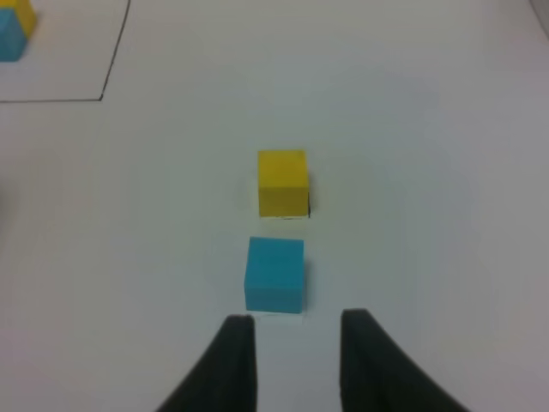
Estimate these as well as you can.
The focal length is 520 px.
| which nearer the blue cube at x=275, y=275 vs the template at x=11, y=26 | the blue cube |
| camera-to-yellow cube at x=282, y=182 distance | 418 mm |
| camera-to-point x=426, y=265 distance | 419 mm |
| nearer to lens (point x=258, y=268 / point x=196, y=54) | point x=258, y=268 |
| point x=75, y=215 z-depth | 447 mm |
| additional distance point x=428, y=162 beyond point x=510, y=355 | 397 mm |
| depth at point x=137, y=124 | 518 mm |
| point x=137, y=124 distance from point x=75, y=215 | 119 mm |
